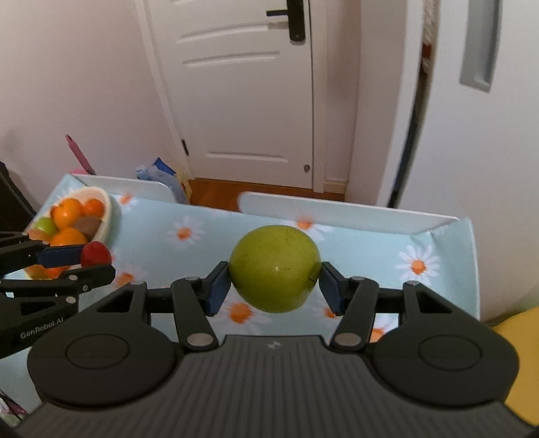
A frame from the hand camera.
More than 7 cm wide: is that true of the green apple at column 274, row 267?

no

What's the camera's distance to the green apple at column 274, row 267? Round it.

Looks like 11 cm.

